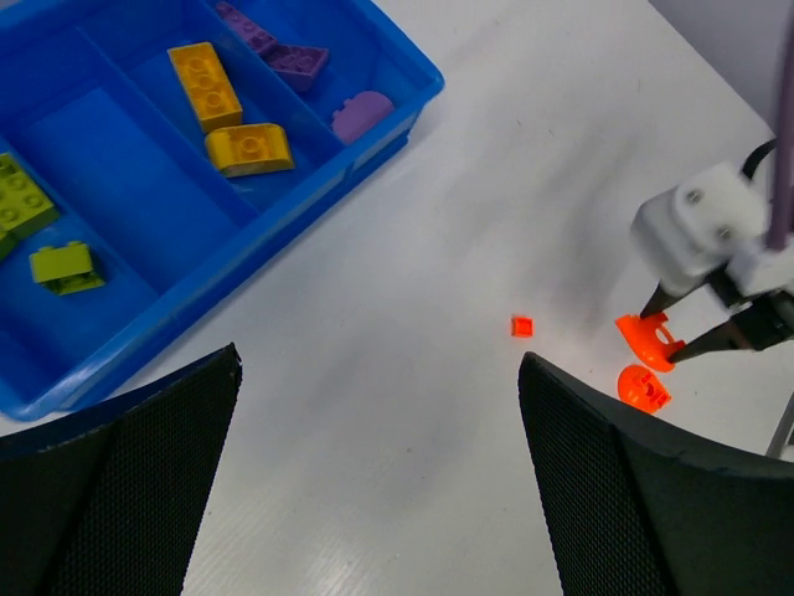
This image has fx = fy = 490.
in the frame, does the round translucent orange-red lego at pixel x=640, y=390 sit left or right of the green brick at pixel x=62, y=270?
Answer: right
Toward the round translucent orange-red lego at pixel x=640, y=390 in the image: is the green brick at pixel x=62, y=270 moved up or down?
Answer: down
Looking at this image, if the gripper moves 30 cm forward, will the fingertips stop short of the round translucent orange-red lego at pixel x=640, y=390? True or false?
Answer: false
